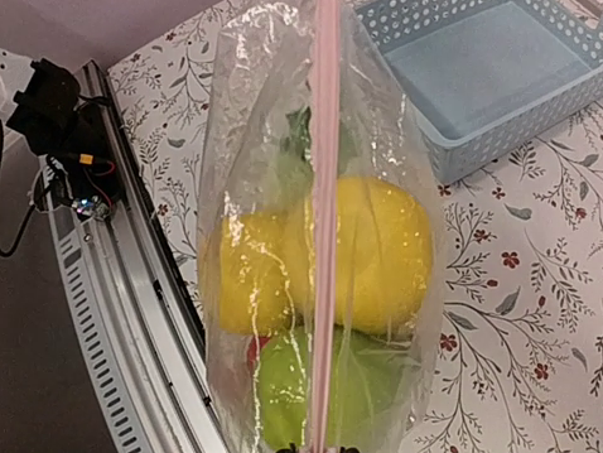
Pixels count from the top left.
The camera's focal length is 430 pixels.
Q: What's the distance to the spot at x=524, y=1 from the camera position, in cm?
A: 47 cm
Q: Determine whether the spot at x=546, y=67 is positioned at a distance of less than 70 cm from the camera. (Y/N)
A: Y
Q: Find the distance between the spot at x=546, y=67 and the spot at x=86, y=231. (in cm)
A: 59 cm
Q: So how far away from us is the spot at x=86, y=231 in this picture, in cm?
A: 48 cm
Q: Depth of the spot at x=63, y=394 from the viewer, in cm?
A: 40 cm
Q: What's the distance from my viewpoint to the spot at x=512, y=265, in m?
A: 0.36 m
